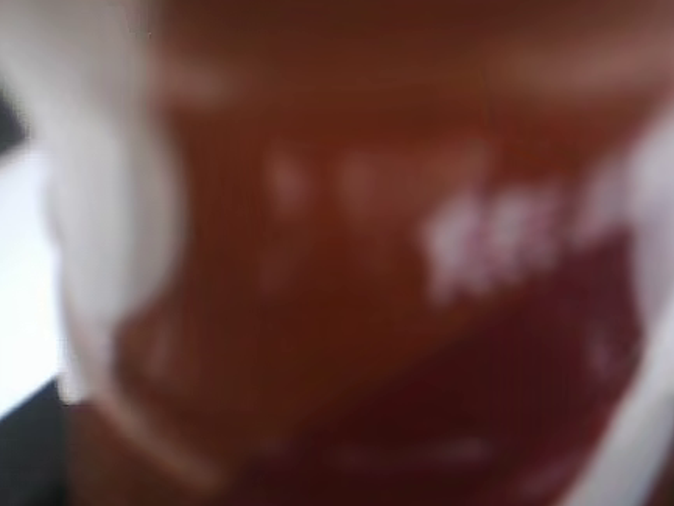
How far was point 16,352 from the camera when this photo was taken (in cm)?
15.9

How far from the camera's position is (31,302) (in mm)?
166

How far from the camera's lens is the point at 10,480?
0.074 meters

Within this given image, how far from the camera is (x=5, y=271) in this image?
0.562ft

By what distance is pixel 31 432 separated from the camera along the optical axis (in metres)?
0.083

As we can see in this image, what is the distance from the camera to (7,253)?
174 millimetres

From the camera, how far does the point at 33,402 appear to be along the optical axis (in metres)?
0.089

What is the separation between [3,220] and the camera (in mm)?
181

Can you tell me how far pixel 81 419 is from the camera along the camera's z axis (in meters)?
0.088
